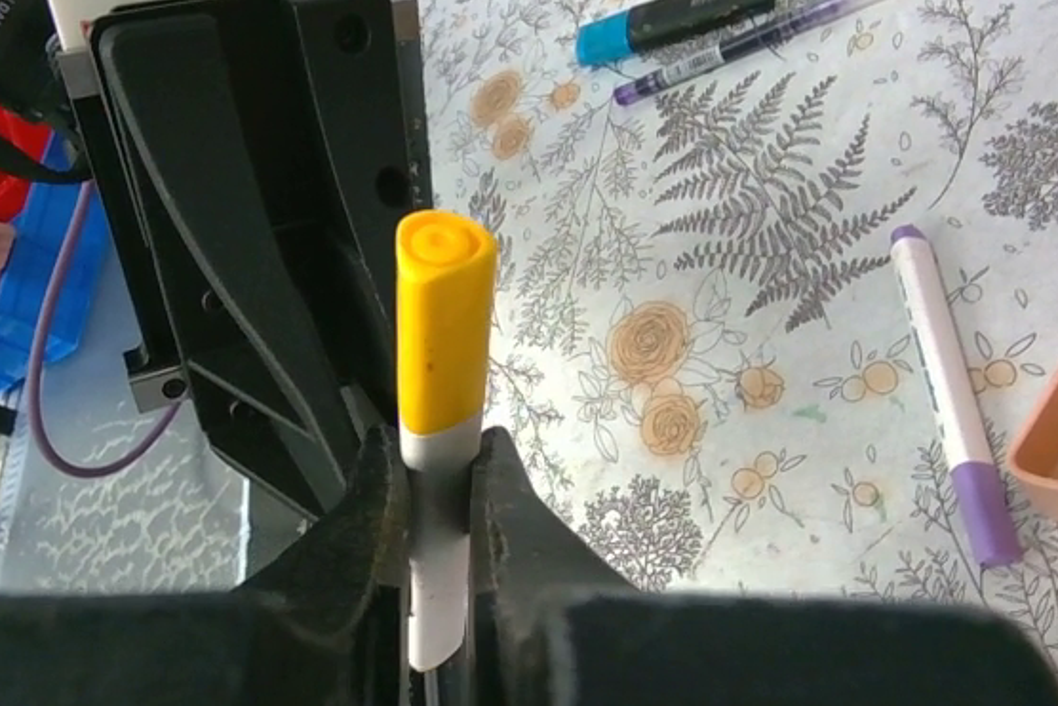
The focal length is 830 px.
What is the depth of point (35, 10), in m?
0.217
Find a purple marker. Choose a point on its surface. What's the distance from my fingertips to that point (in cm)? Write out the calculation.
Where the fingertips would meet: pixel (443, 442), depth ~ 14.9 cm
Purple marker: pixel (980, 488), depth ~ 25.4 cm
Forward = object depth - fingertip depth = 25.4 - 14.9 = 10.5 cm
Right of the fingertips ~ 16.7 cm
Down from the fingertips ~ 2.8 cm
Total distance = sqrt(forward**2 + right**2 + down**2) = sqrt(10.5**2 + 16.7**2 + 2.8**2) = 19.9 cm
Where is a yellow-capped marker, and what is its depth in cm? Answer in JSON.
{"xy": [442, 244], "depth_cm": 9.6}
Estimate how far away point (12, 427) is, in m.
0.815
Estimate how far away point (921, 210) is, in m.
0.308
